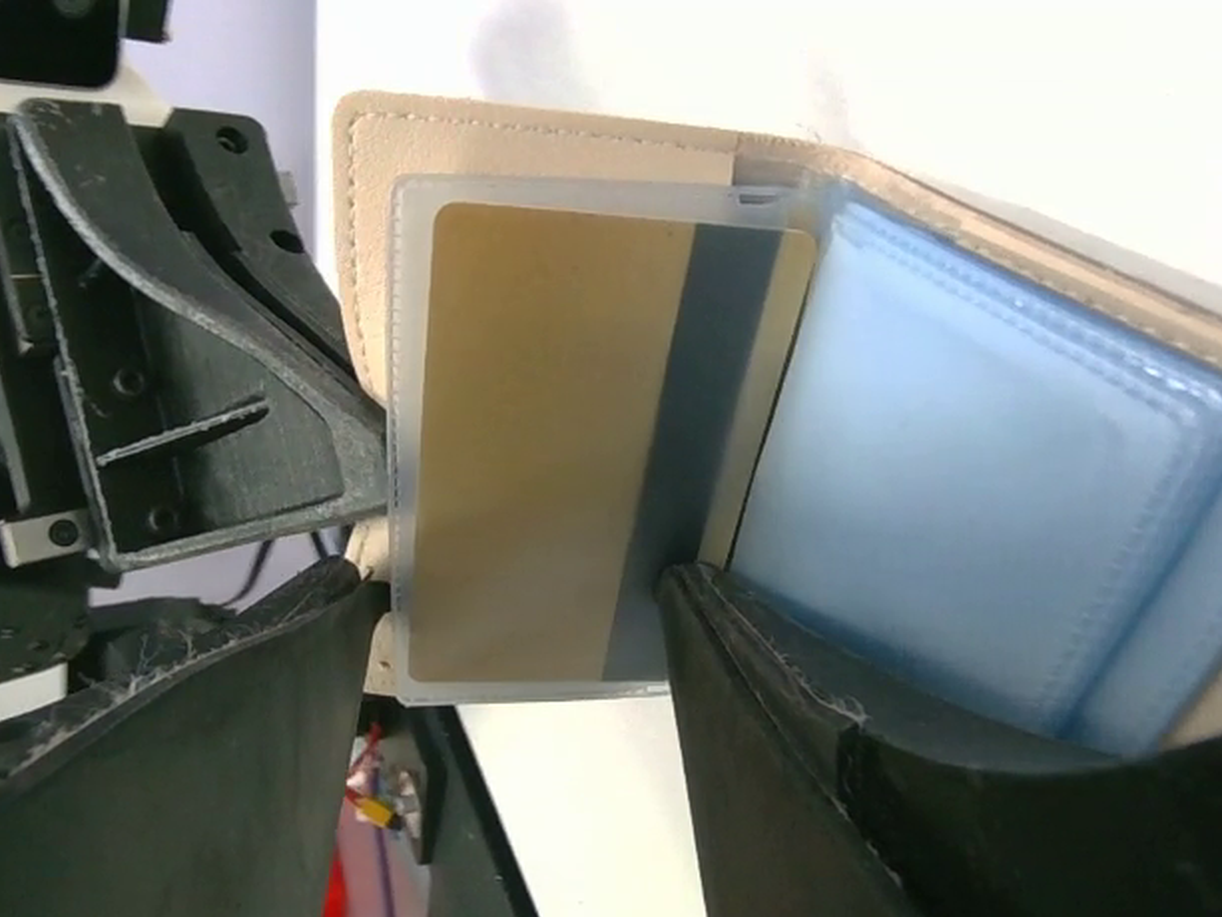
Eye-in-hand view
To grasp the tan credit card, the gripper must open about 2.0 inches.
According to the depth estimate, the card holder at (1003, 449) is 3.8 inches from the camera.
